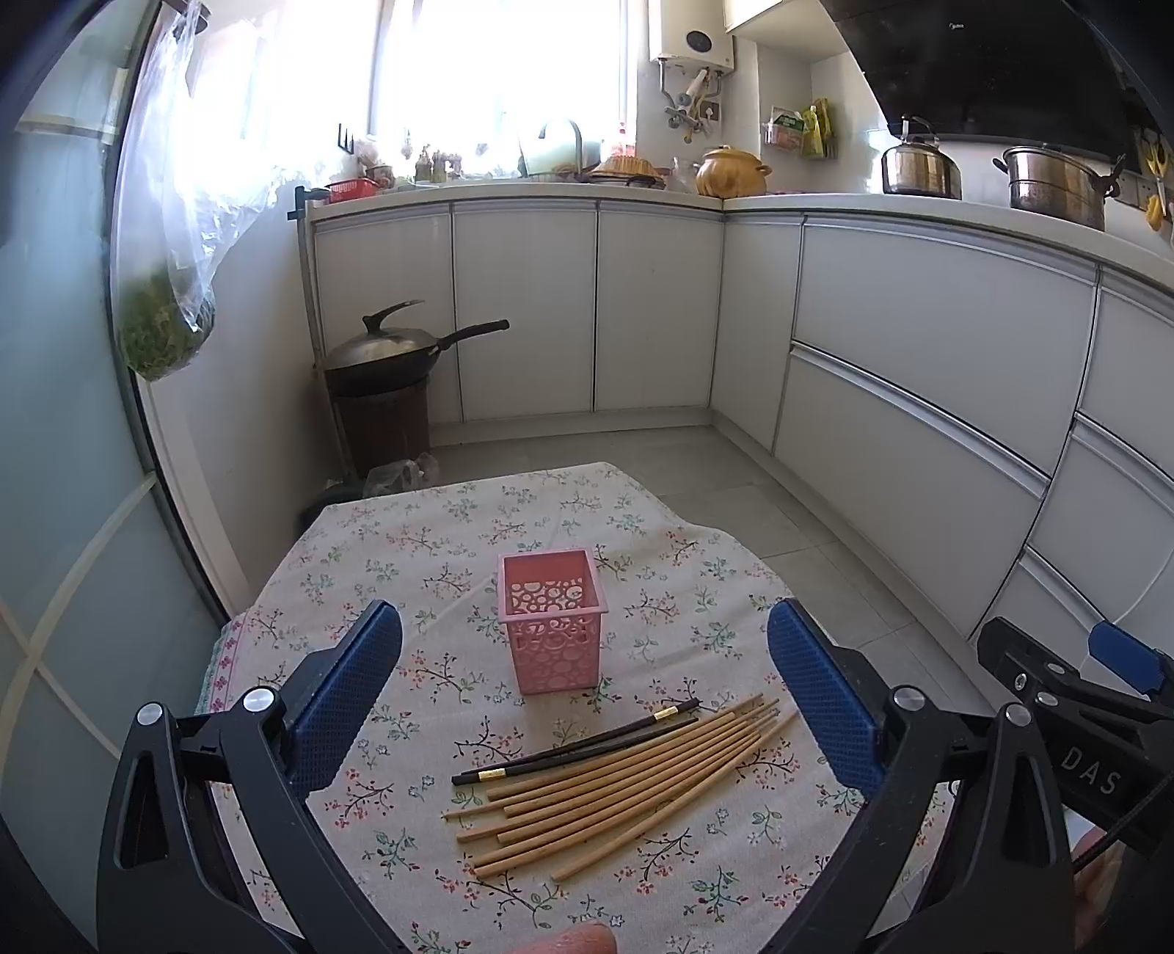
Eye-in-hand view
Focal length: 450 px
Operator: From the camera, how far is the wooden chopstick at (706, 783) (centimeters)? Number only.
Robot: 26.9
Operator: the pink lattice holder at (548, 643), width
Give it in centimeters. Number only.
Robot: 6.9
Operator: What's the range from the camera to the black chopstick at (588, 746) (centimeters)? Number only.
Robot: 30.6
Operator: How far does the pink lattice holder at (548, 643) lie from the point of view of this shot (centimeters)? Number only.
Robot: 32.0
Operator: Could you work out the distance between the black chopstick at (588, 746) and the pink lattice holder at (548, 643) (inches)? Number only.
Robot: 3.6
